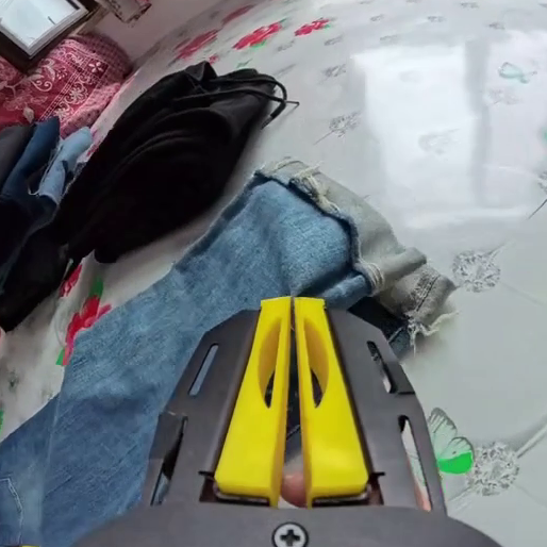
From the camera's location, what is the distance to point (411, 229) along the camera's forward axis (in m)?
0.220

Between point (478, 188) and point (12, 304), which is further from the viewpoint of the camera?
point (12, 304)

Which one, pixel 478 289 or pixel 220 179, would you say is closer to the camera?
pixel 478 289

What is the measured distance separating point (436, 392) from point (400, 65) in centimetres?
39.3

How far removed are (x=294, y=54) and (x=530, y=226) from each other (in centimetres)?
48.7

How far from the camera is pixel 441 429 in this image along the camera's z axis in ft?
0.486

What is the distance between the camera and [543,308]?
0.148 m

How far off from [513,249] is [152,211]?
366mm

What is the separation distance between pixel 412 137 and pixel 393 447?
287mm

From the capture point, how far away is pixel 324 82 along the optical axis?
375 millimetres

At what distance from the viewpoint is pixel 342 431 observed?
66mm

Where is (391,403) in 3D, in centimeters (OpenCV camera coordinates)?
(3.1, 3.4, 7.0)

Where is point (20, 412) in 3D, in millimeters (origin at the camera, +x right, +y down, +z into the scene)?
(-485, 246, 406)

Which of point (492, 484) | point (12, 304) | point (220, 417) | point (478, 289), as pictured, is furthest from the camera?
point (12, 304)

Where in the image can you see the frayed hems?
[374, 254]

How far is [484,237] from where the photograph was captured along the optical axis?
0.618 ft

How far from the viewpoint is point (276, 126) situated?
1.218 ft

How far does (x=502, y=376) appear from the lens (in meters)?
0.144
